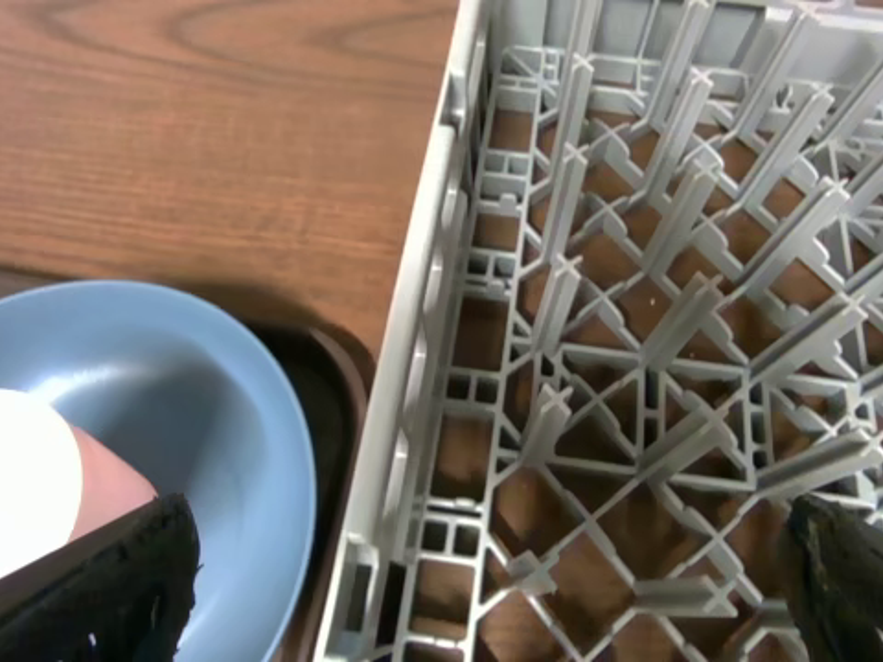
(1) Quick sanity check: is the bowl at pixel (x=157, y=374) closer than 60 cm to the end effector tips?
Solution: yes
